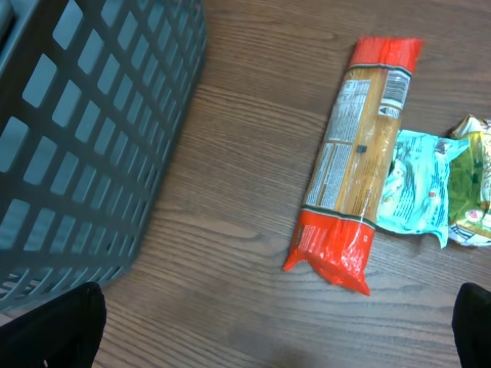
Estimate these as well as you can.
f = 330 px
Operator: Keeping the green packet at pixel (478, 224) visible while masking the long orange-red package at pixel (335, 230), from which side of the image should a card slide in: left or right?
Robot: Left
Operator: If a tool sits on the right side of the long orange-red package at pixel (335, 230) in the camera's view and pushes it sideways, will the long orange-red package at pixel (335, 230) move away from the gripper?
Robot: No
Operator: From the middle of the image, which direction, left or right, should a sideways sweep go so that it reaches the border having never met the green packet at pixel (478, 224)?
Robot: Left
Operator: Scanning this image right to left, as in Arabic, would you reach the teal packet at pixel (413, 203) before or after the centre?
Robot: Before
